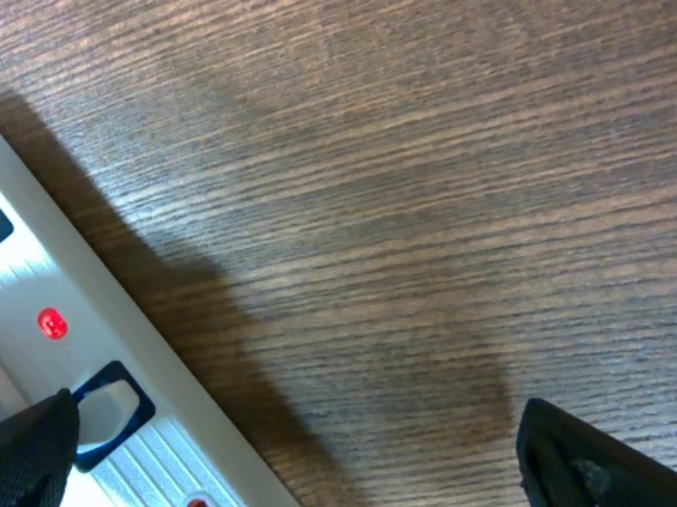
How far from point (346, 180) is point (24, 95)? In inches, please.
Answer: 4in
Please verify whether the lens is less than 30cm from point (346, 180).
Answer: Yes
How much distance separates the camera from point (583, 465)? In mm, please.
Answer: 78mm
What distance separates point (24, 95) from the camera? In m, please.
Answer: 0.12m
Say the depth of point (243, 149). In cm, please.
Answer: 11cm
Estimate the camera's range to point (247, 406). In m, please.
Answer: 0.11m
